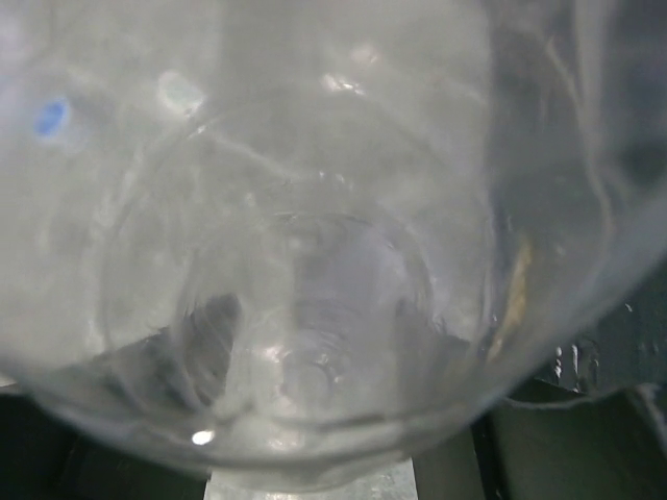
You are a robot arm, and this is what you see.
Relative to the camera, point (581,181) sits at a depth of 24.5 centimeters.
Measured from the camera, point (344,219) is 23.9 centimeters away.
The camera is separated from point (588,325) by 21.3 centimeters.
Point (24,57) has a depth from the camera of 25.4 centimeters.
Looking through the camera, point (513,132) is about 24.2 centimeters away.
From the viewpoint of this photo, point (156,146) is 25.3 centimeters away.
